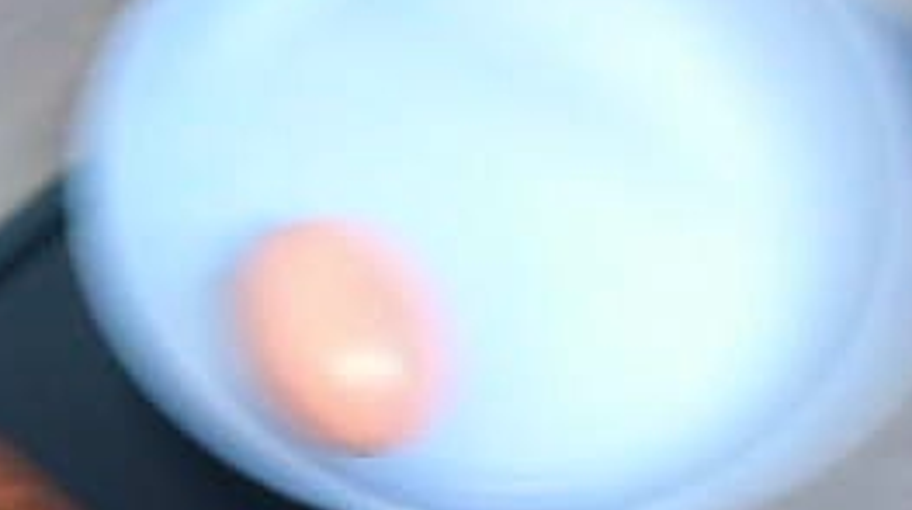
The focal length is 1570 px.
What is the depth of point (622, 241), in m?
0.40
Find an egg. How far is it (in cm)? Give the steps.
Location: (338, 327)
Opposite edges: (302, 224), (377, 448)
Size in pixels = √((377 - 302)² + (448 - 224)²) = 236 px
True size ≈ 5.5 cm
Depth = focal length × true size / size in pixels = 1570 × 5.5 / 236 = 36.6 cm
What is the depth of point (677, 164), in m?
0.41
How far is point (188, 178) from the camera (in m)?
0.41
